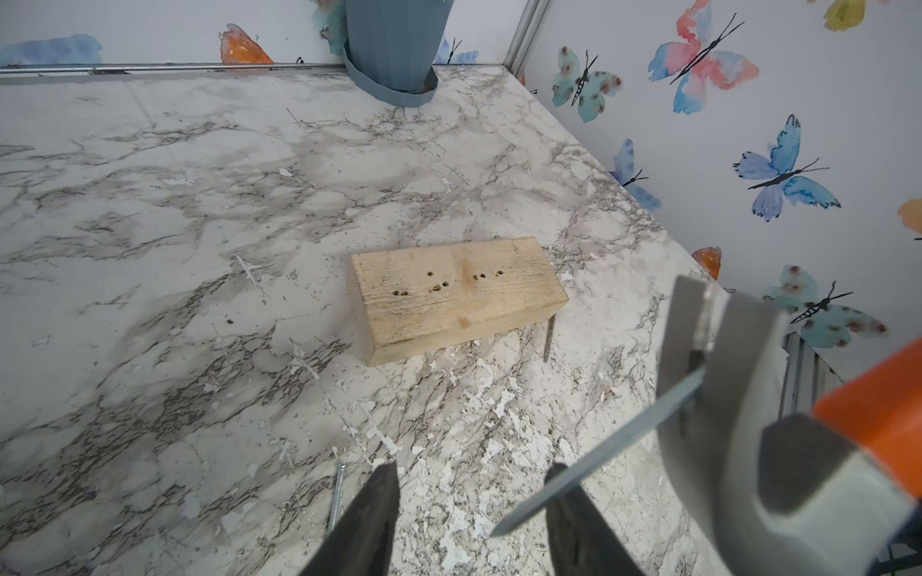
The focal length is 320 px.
The wooden block at 437,296 lies ahead of the gripper tips, along the gripper axis, by 17.8 centimetres.
With respect to the gripper tips, the lateral displacement of the wooden block at 437,296 is 2.4 centimetres left.
